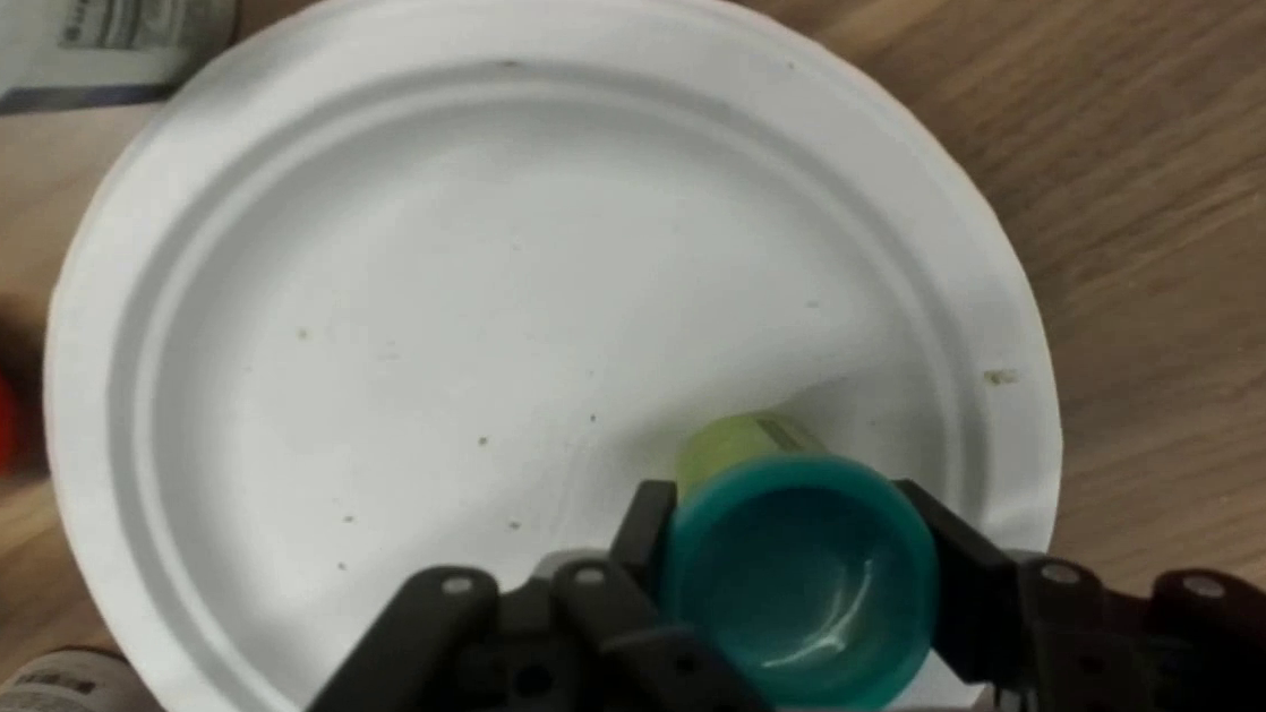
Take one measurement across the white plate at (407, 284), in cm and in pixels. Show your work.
Physical size ~ 19.8 cm
Opposite edges: (50, 456), (979, 191)
Apparent size = sqrt((979 - 50)**2 + (456 - 191)**2) = 966 px
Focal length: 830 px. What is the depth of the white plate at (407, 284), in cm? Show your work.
Depth = focal length * physical size / apparent size = 830 * 19.8 / 966 = 17.0 cm
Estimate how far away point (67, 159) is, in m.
0.174
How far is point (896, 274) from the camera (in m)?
0.159
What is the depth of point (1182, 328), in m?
0.180
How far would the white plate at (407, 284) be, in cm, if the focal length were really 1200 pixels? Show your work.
Depth = focal length * physical size / apparent size = 1200 * 19.8 / 966 = 24.6 cm
